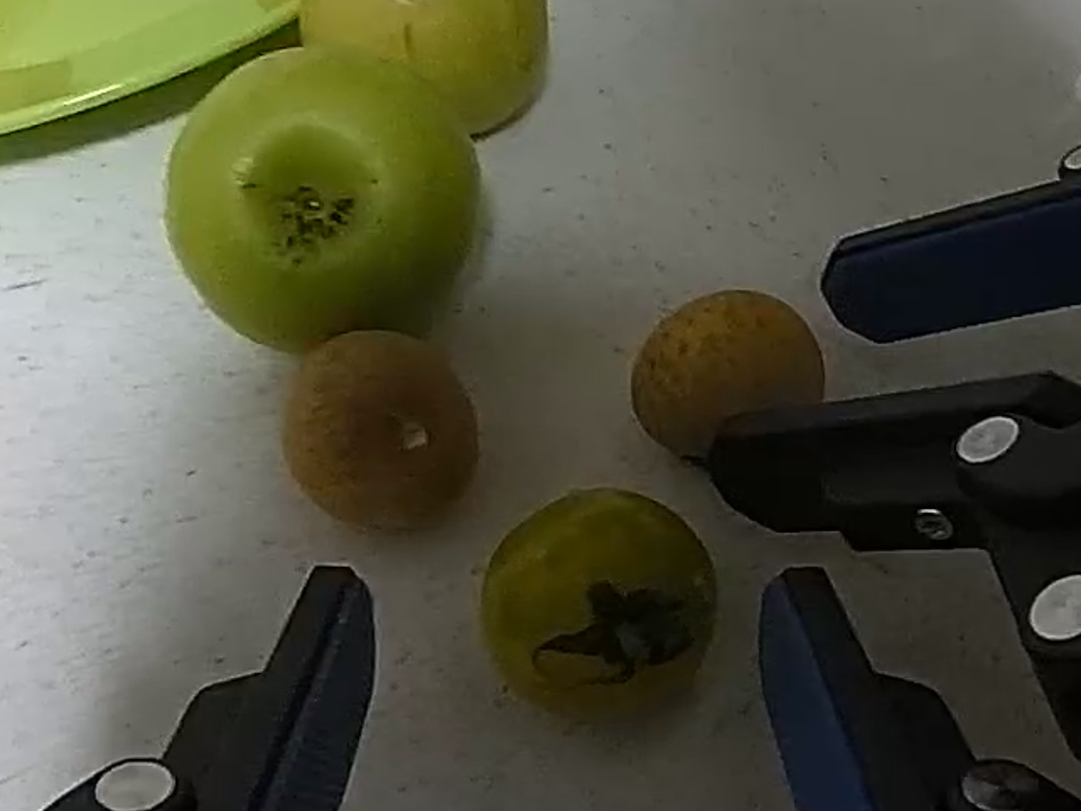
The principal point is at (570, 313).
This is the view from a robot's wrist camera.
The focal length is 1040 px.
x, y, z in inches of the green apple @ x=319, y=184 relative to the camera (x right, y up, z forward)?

(-1.4, 0.8, 5.8)

